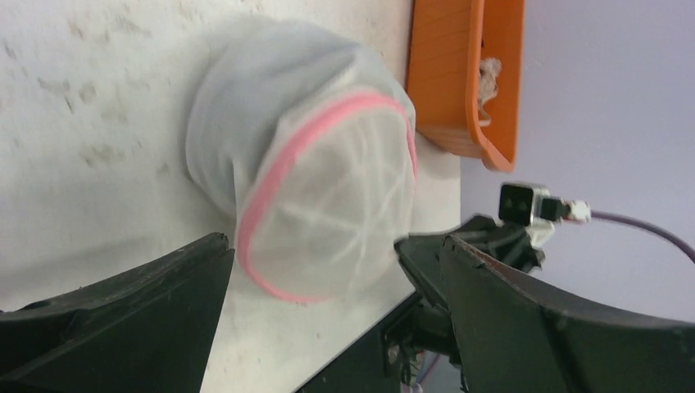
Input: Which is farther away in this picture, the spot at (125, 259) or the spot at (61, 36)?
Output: the spot at (125, 259)
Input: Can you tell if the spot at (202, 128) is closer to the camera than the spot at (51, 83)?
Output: nope
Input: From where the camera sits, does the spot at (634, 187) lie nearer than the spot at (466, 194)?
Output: yep
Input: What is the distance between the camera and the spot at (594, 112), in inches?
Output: 24.2 inches
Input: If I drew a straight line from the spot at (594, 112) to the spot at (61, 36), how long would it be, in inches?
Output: 28.8 inches
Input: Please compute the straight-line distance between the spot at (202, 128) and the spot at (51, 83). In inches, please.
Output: 2.9 inches
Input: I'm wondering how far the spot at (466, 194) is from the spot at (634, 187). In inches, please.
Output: 11.1 inches
